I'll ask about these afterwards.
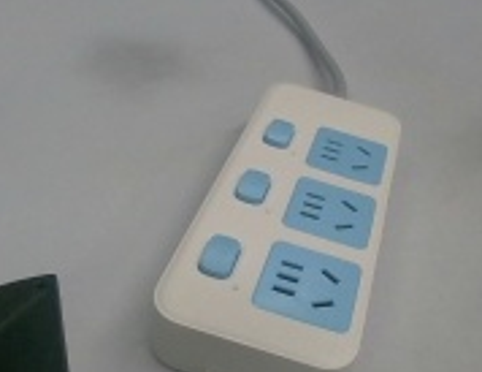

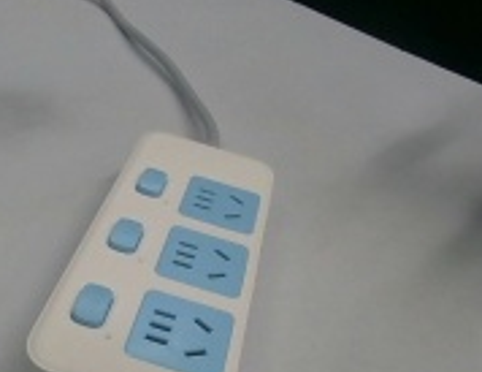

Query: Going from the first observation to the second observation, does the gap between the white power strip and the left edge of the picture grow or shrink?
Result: shrink
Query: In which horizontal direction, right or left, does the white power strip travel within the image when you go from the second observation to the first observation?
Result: right
